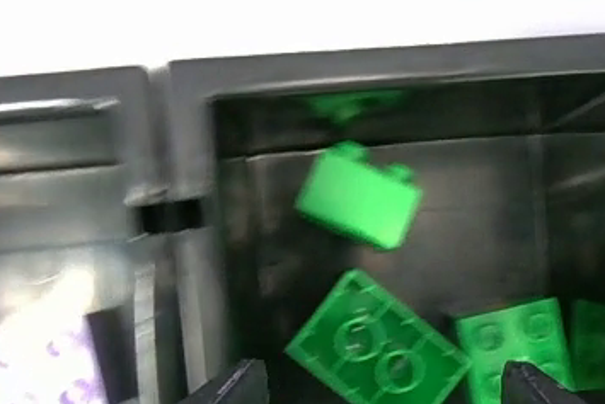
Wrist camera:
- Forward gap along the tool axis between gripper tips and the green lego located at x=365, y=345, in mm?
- 37 mm
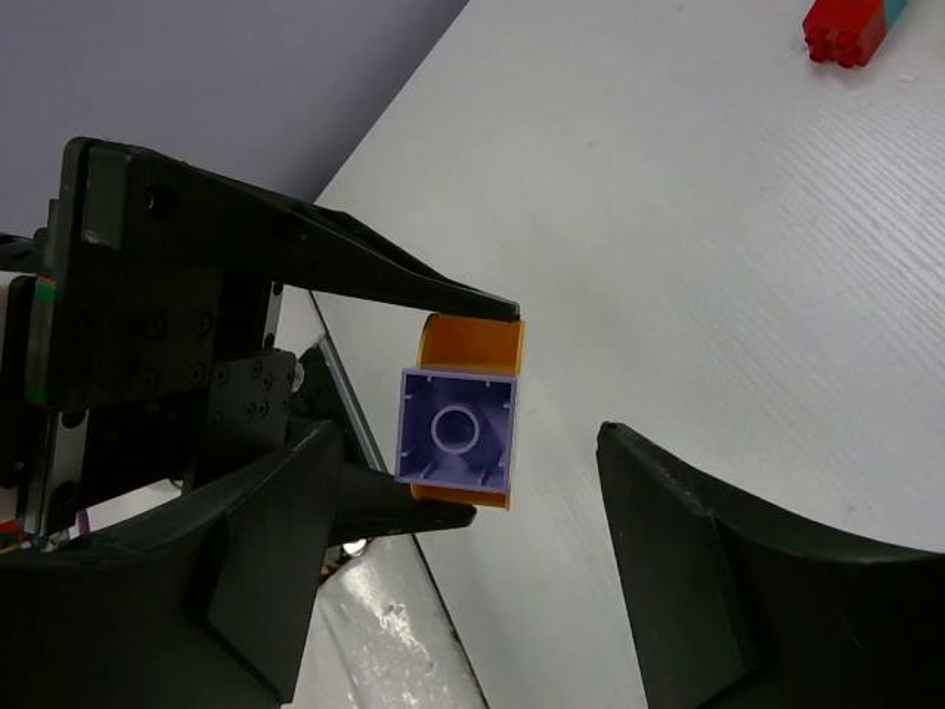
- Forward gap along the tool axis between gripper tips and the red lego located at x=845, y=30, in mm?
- 244 mm
